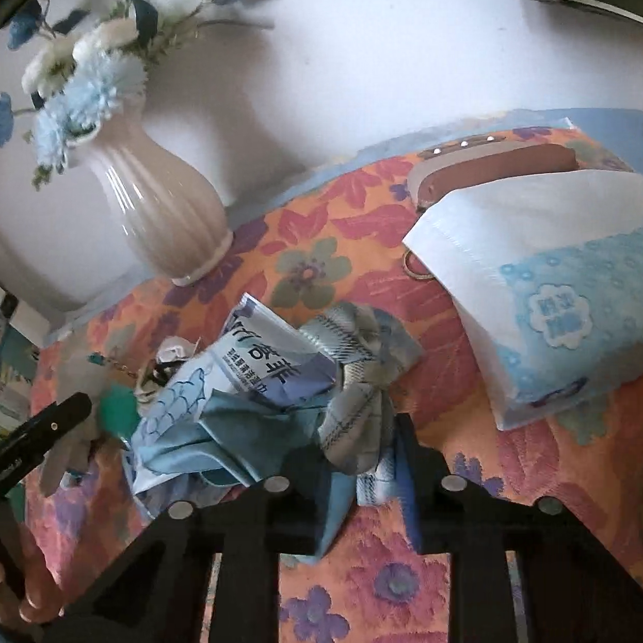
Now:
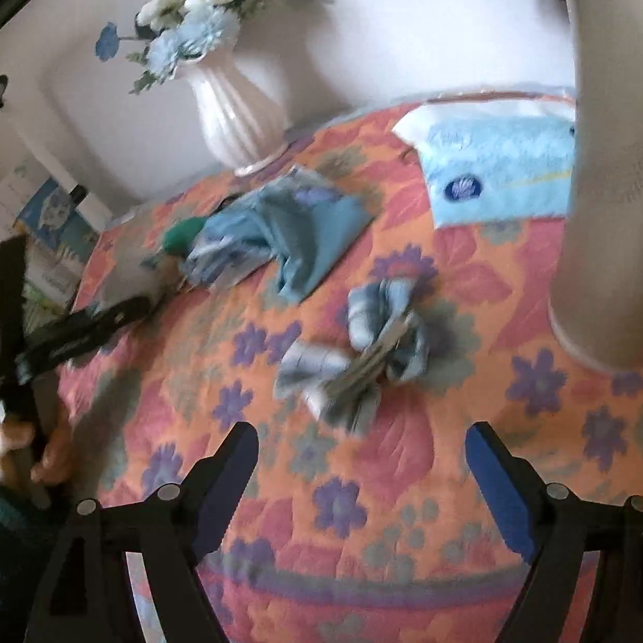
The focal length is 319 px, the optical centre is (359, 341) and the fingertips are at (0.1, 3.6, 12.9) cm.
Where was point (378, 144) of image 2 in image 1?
[360, 235]
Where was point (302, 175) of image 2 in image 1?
[262, 319]
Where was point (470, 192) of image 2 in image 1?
[570, 392]
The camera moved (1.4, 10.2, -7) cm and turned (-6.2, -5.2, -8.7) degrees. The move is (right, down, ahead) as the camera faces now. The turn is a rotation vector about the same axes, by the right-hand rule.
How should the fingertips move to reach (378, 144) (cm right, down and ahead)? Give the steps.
In image 1: (360, 235)
Lens distortion: too large to triangulate
Depth ≈ 26.9 cm
Right of the camera ≈ 1.8 cm
Down from the camera ≈ -19.4 cm
From the fingertips = (right, down, depth) − fingertips = (1.8, -19.4, 26.9) − (0.1, 3.6, 12.9) = (1.7, -23.0, 14.0) cm
Between the fingers? no
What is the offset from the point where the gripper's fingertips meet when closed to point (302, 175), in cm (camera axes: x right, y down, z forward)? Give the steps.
In image 1: (262, 319)
Lens distortion: too large to triangulate
Depth ≈ 22.6 cm
Right of the camera ≈ -4.5 cm
Down from the camera ≈ -13.2 cm
From the fingertips = (right, down, depth) − fingertips = (-4.5, -13.2, 22.6) − (0.1, 3.6, 12.9) = (-4.6, -16.8, 9.7) cm
Between the fingers? no
